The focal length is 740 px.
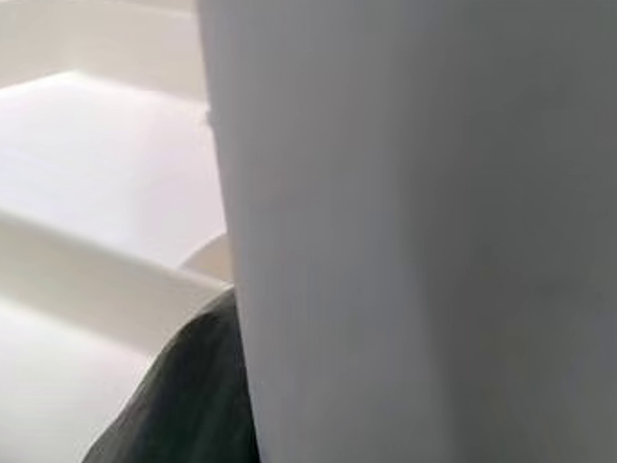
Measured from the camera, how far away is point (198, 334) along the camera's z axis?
0.070 metres

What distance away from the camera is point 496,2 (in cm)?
5.0

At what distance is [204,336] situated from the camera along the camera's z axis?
0.069 metres

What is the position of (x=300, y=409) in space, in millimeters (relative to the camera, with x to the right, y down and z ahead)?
(-1, 14, 58)

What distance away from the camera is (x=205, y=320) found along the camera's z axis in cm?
7.2

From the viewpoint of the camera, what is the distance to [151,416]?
0.064 metres

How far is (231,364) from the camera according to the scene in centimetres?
6.6

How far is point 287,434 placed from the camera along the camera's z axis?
6.0 cm

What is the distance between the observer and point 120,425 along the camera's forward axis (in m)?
0.065

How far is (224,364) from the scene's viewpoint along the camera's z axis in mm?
66
